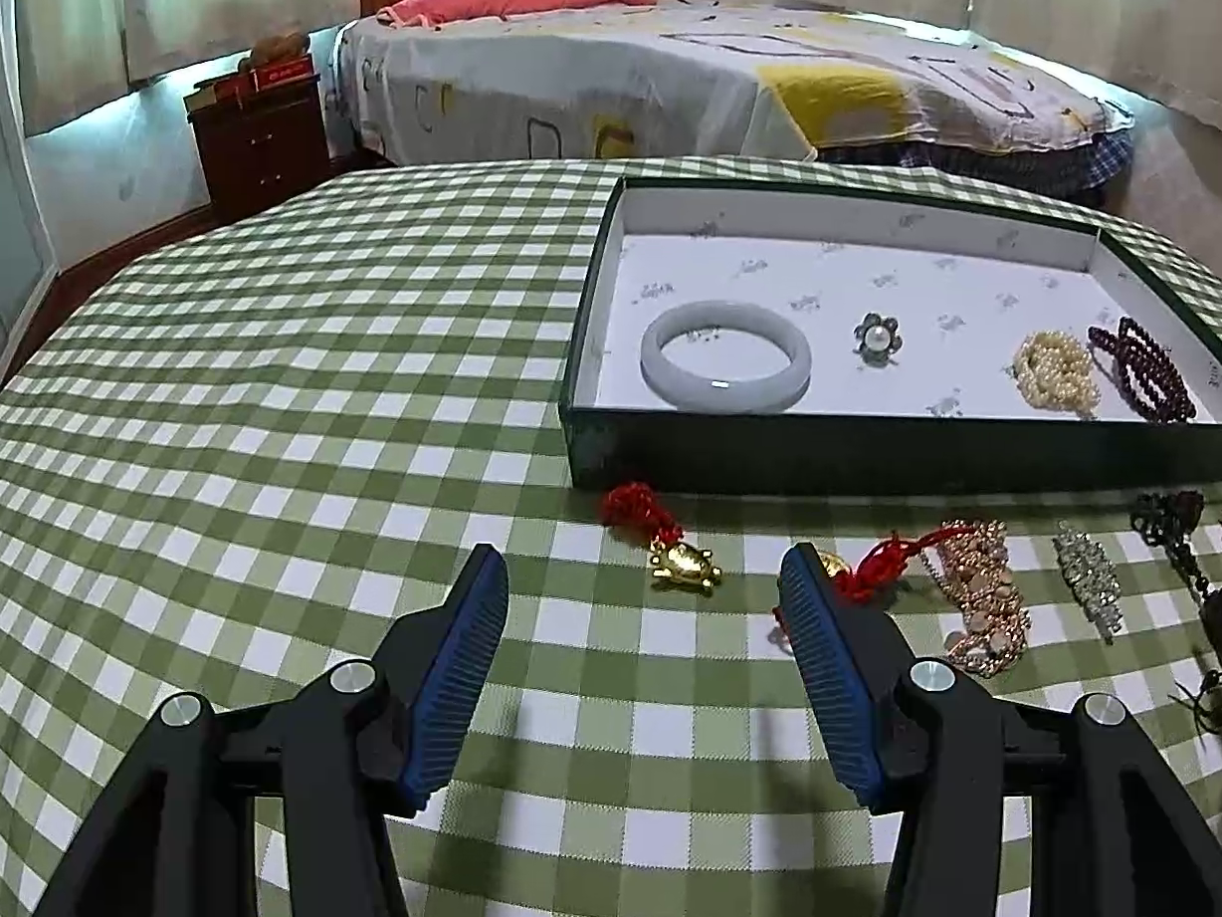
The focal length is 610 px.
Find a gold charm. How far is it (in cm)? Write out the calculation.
Location: (675, 565)
Edges: (649, 557), (722, 572)
Span in the image = √((722 − 649)² + (572 − 557)²) = 75 px
True span ≈ 2.1 cm
Depth = focal length × true span / span in the image = 610 × 2.1 / 75 = 17.1 cm
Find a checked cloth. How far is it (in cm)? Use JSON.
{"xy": [260, 452], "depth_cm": 20.2}
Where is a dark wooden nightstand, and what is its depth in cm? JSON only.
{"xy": [260, 146], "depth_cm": 153.5}
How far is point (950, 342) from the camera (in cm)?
25.8
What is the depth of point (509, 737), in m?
0.129
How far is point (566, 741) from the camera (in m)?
0.129
